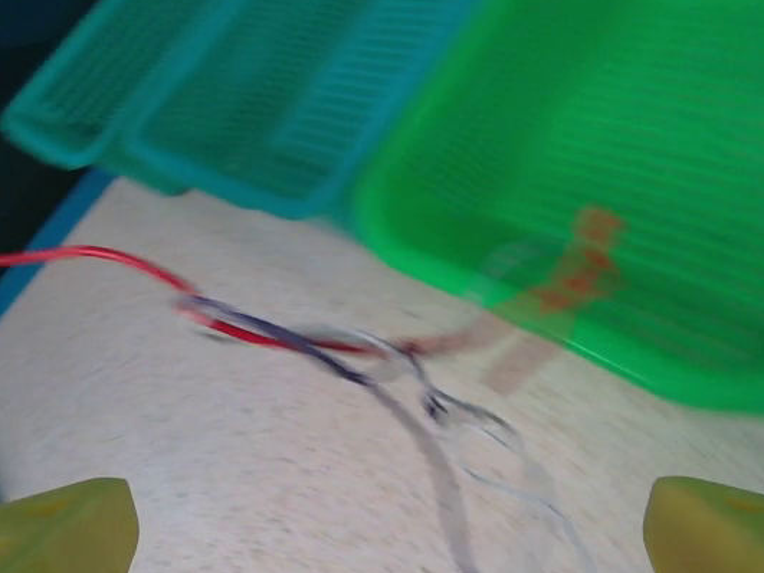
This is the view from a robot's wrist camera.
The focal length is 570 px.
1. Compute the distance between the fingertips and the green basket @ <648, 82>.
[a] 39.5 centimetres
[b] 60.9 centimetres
a
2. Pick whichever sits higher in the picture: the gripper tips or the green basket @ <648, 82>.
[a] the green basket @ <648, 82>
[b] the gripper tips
a
